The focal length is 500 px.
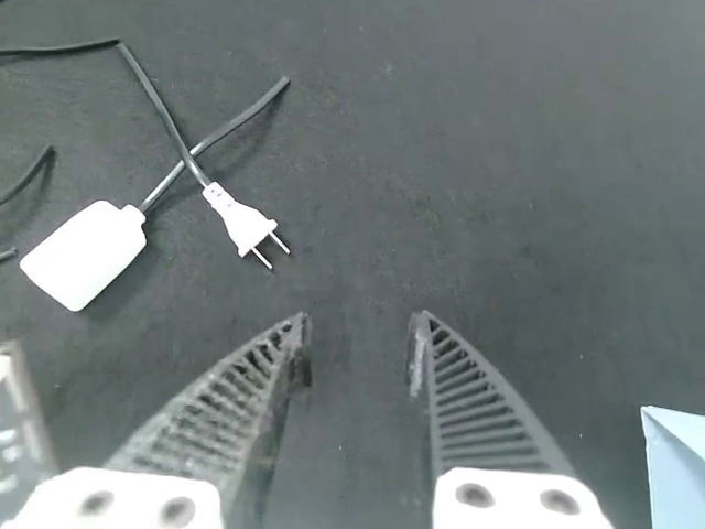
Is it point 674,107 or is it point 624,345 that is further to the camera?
point 674,107

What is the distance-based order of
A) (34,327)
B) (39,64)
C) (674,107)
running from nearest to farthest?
(34,327) → (39,64) → (674,107)

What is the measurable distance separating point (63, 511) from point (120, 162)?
0.754 ft

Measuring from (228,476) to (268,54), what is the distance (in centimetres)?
27.6

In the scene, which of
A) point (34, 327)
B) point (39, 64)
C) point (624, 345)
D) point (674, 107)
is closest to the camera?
point (34, 327)

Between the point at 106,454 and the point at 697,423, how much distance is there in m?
0.266

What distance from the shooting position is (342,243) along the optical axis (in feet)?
0.866

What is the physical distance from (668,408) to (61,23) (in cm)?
39.6

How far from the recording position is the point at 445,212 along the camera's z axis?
278mm

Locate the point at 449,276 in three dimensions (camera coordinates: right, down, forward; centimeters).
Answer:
(5.5, 1.0, 26.4)

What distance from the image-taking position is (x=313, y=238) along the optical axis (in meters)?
0.263

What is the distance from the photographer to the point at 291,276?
254 mm

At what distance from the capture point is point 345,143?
0.944 ft

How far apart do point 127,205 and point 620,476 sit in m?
0.274

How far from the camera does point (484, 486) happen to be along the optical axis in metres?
0.076

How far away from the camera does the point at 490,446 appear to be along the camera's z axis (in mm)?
88

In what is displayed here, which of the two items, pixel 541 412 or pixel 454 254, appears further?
pixel 454 254

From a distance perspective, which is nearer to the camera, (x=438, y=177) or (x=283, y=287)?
(x=283, y=287)

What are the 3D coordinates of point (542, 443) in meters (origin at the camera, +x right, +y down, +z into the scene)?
(0.034, 0.033, 0.088)

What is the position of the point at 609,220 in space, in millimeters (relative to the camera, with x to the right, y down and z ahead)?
(150, -21, 287)

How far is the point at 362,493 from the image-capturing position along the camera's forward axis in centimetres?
22.0

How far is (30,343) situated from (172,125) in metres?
0.131

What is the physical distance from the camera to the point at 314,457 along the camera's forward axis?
22.3 cm
